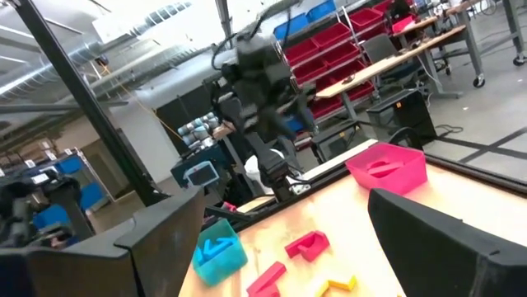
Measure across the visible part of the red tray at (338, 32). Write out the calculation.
Physical span ≈ 61.7 cm
Edges: (316, 44), (348, 28)
Apparent span = √((348 - 316)² + (44 - 28)²) = 36 px
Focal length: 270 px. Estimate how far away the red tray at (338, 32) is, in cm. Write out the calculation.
Distance from the camera = focal length × physical span / apparent span = 270 × 61.7 / 36 = 462.8 cm
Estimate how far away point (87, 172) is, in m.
4.558
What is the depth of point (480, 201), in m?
0.481
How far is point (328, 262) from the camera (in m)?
0.526
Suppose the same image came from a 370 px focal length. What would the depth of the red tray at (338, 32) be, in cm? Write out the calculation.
Distance from the camera = focal length × physical span / apparent span = 370 × 61.7 / 36 = 634.1 cm
